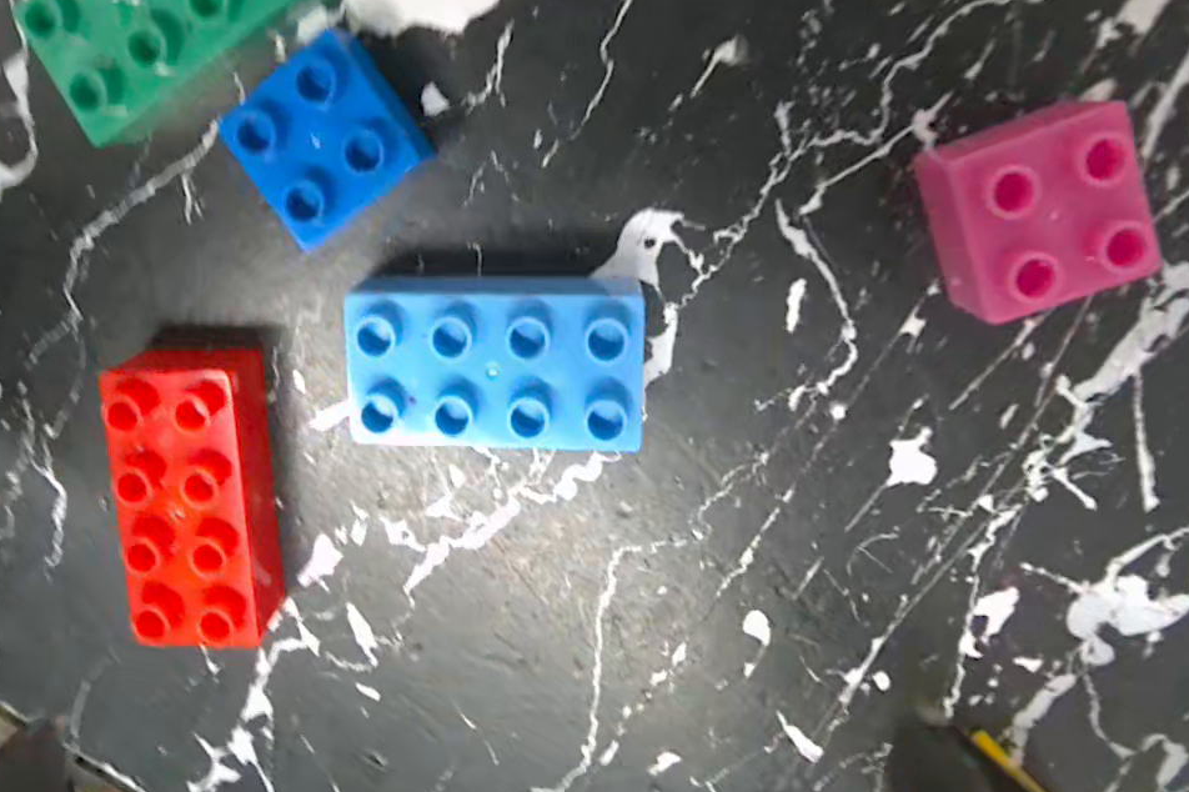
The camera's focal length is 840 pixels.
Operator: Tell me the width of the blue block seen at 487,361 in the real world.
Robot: 3.4 cm
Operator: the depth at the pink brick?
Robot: 15.6 cm
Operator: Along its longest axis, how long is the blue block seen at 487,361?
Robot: 6.3 cm
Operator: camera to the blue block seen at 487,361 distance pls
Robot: 17.9 cm
